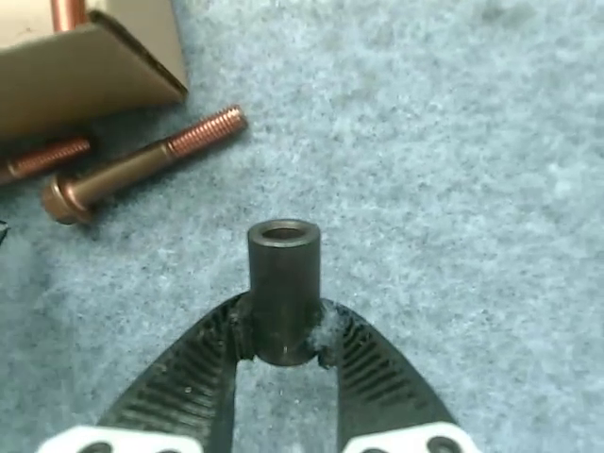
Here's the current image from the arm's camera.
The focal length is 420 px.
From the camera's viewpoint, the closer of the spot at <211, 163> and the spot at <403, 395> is the spot at <403, 395>.
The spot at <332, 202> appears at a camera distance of 148 mm.
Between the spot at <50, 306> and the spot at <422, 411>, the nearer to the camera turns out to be the spot at <422, 411>.
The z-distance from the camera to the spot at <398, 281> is 144 mm.
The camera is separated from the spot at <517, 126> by 141 mm.
